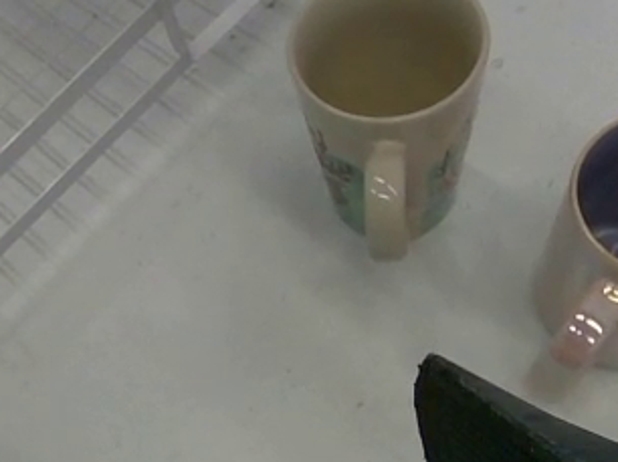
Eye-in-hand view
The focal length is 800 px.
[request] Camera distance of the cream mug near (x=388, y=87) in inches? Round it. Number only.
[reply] 17
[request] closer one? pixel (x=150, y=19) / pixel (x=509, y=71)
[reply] pixel (x=150, y=19)
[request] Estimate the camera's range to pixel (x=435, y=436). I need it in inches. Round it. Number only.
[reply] 6
